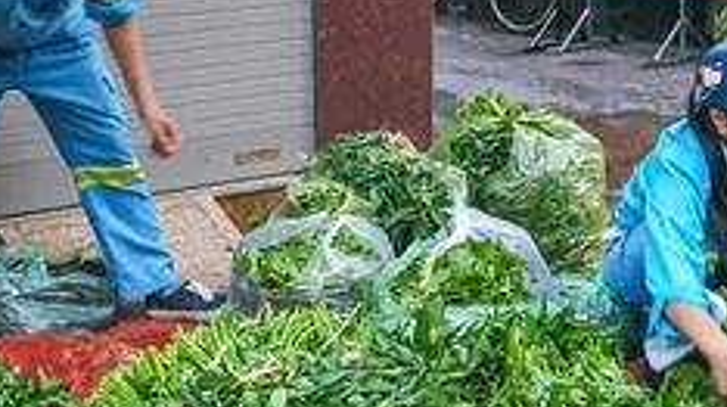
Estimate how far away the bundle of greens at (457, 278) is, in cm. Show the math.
Opposite edges: (382, 282), (526, 277)
Real size ≈ 40.2 cm
Size in the image = √((526 - 382)² + (282 - 277)²) = 144 px
Focal length ≈ 1470 px
Depth = focal length × real size / size in the image = 1470 × 40.2 / 144 = 410.4 cm
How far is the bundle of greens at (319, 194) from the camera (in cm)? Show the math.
Opposite edges: (278, 208), (371, 207)
Real size ≈ 30.8 cm
Size in the image = √((371 - 278)² + (208 - 207)²) = 93 px
Depth = focal length × real size / size in the image = 1470 × 30.8 / 93 = 486.8 cm
